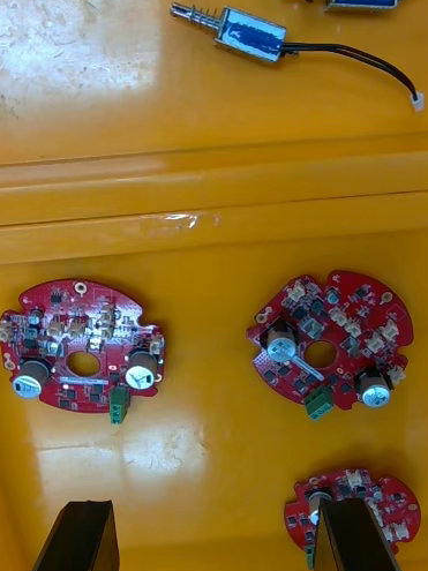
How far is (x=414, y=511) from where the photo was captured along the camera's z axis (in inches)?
11.58

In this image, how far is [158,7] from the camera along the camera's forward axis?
212 mm

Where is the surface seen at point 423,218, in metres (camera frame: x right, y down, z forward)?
(0.085, -0.027, 0.181)

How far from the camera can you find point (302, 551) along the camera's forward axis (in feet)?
1.057

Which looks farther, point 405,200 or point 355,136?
point 355,136

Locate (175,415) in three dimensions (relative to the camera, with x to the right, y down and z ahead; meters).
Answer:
(-0.024, 0.082, 0.281)

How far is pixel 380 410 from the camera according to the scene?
0.284 meters

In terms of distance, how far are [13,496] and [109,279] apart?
171 mm

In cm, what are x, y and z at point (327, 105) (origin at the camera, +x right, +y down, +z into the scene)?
(5.7, -9.0, 22.8)

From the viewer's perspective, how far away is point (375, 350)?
0.255 metres

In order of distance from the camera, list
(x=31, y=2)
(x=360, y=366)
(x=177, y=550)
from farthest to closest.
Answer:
(x=177, y=550), (x=360, y=366), (x=31, y=2)

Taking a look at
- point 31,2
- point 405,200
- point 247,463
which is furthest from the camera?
point 247,463

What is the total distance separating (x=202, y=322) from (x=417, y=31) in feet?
0.598

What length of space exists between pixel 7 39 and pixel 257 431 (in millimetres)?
253

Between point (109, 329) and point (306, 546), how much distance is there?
0.215 metres

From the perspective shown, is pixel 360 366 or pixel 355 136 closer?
pixel 355 136

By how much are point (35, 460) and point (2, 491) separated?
34mm

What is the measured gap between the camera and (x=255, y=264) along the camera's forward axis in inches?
9.87

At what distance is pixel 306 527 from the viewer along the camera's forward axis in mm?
309

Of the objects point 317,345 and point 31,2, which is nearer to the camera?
point 31,2

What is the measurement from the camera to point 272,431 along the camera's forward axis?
11.29 inches

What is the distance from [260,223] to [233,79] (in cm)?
8.8

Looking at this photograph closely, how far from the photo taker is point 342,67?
22.3 centimetres
